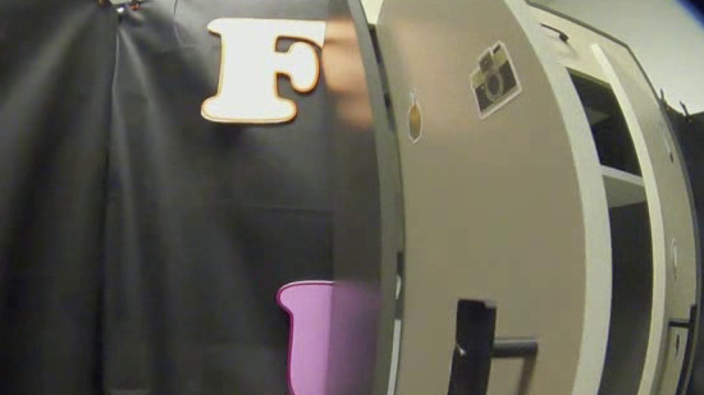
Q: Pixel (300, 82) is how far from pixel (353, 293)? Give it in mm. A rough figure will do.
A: 484 mm.
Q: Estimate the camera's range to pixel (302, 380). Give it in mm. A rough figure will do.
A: 661 mm.
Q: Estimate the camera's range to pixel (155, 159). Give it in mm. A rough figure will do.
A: 692 mm.
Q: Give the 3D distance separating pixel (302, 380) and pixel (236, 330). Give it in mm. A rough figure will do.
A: 161 mm.
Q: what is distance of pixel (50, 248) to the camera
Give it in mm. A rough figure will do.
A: 439 mm.
